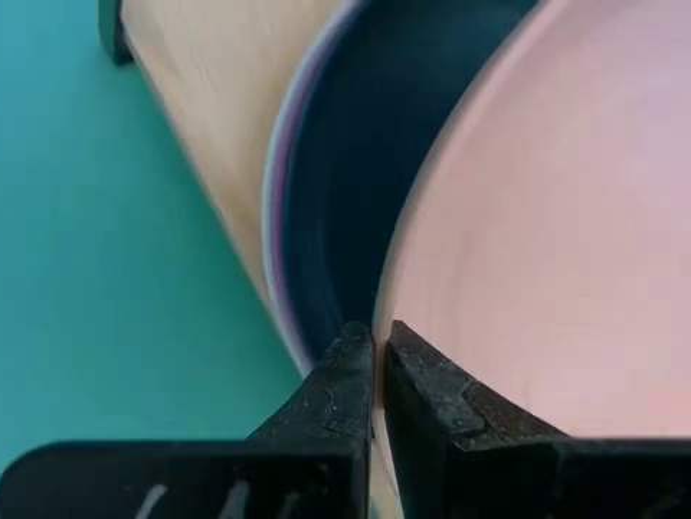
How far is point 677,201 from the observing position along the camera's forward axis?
0.424 ft

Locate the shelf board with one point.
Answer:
(218, 130)

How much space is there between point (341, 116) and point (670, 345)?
12.2 cm

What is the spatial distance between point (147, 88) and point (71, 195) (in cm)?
4.9

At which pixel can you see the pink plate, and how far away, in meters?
[585,216], 0.123 meters

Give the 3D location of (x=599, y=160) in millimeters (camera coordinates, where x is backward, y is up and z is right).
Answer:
(-119, 25, 64)

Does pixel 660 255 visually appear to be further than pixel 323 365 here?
Yes

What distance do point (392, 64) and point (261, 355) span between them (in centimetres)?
13.9

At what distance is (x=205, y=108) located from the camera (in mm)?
157

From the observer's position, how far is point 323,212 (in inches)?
5.80

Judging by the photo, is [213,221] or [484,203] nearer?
[484,203]

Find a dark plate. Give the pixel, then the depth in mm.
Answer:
(347, 188), 148 mm

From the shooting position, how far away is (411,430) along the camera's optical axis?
0.239 feet

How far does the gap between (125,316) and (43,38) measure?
0.10 metres

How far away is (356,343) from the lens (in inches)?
3.50

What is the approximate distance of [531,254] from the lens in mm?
122

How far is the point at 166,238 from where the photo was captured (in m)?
0.19

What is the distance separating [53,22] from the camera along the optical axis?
0.504 feet

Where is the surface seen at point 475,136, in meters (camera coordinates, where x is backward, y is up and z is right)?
(-0.104, 0.027, 0.029)

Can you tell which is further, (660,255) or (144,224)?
(144,224)
